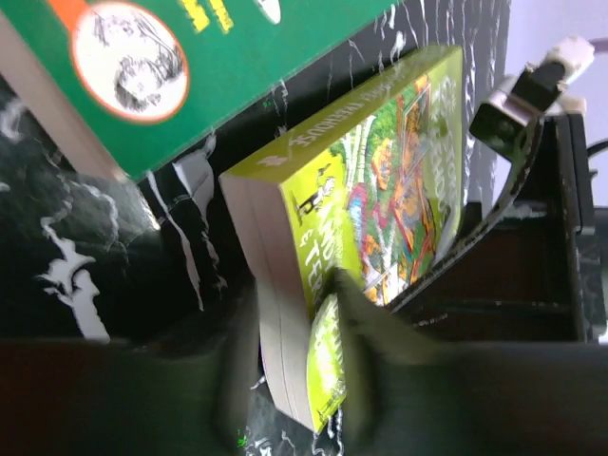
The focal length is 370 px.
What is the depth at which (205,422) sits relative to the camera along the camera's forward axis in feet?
0.16

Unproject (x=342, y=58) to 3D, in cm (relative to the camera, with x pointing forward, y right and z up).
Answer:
(17.5, 1.8, 8.2)

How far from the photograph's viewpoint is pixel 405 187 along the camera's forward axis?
0.604 ft

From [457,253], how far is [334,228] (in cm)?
5.5

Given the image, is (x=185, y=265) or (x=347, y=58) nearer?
(x=185, y=265)

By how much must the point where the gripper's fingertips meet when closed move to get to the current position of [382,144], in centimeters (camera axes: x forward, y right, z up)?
(0.4, 3.4, 5.5)

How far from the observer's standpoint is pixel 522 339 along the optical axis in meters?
0.14

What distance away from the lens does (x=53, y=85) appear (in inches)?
2.65

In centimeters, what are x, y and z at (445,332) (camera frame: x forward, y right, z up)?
(14.6, 5.5, -4.0)

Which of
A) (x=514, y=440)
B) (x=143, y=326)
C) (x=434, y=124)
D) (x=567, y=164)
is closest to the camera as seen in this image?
(x=514, y=440)

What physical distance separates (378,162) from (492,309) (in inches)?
2.90

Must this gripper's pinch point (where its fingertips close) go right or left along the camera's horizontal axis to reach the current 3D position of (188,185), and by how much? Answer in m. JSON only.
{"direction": "left", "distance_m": 0.037}

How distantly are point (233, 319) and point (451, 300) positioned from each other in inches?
3.76

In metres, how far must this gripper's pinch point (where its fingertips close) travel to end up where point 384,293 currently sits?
0.05

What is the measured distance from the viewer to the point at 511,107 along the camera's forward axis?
0.20 m

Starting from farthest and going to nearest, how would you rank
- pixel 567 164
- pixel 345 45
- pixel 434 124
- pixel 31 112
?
1. pixel 434 124
2. pixel 345 45
3. pixel 567 164
4. pixel 31 112

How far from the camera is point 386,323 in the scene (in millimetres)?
92

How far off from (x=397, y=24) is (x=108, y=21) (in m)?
0.18

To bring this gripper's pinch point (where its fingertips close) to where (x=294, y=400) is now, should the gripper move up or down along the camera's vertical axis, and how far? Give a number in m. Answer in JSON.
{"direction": "down", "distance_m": 0.052}

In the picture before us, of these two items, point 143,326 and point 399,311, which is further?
point 399,311

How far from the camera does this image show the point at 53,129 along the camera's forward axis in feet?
0.27

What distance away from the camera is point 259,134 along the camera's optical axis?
0.14m

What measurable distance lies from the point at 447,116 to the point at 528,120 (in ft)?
0.14

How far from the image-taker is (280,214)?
0.11 meters

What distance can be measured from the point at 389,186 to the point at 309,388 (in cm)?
9.2

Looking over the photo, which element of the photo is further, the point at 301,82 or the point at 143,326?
the point at 301,82

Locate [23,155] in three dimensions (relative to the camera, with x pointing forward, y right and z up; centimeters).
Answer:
(8.5, -6.6, 1.8)
